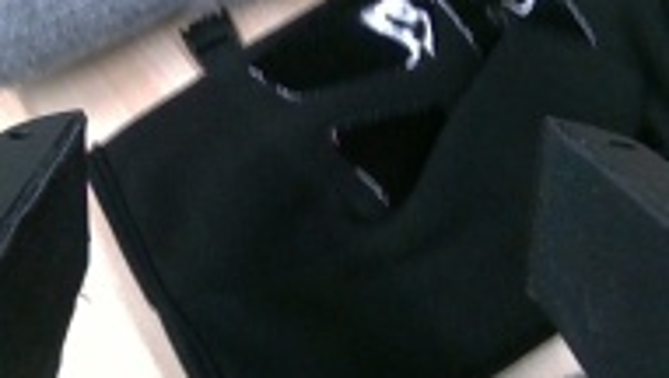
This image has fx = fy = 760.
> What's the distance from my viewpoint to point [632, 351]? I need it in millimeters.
82 mm
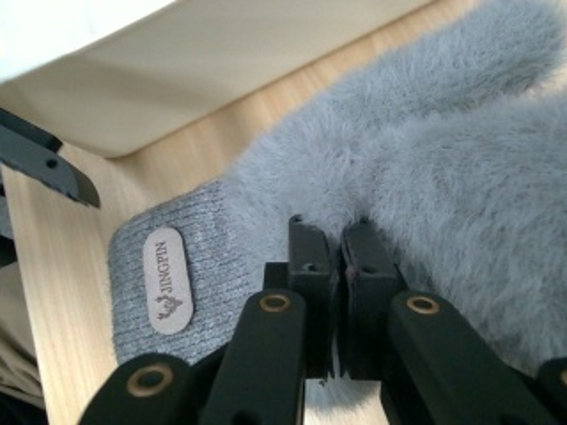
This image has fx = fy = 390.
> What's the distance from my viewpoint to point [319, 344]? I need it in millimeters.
77 mm
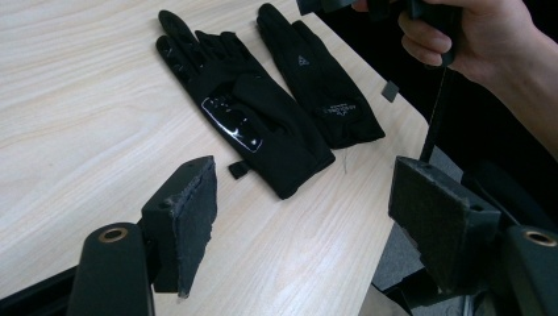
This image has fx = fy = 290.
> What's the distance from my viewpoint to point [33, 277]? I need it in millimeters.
157 mm
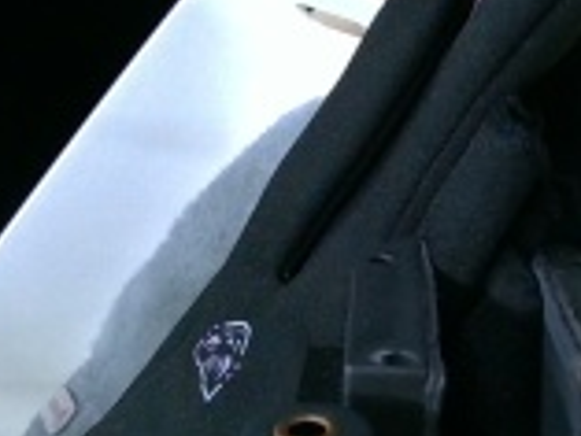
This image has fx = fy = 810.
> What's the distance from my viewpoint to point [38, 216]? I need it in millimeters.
447 mm
